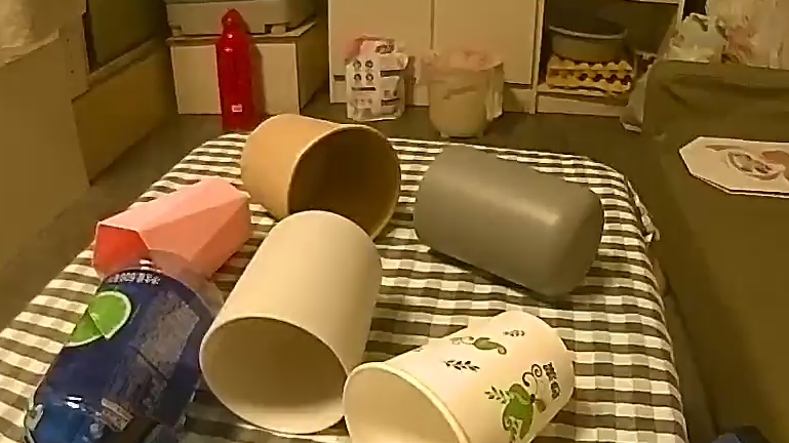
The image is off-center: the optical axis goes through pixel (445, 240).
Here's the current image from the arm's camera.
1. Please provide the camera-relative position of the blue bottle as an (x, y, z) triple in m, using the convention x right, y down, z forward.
(-0.130, 0.048, 0.231)
